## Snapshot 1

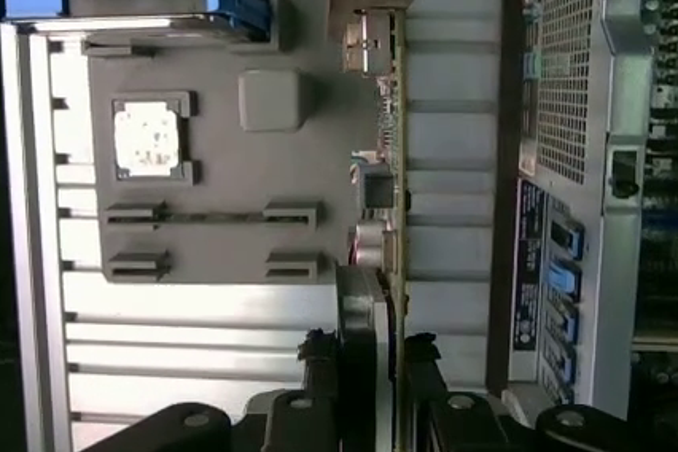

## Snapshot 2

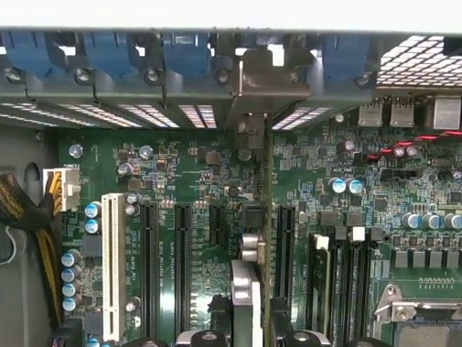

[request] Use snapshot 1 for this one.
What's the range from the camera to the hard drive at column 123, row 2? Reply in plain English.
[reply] The hard drive at column 123, row 2 is at a depth of 27.9 centimeters.
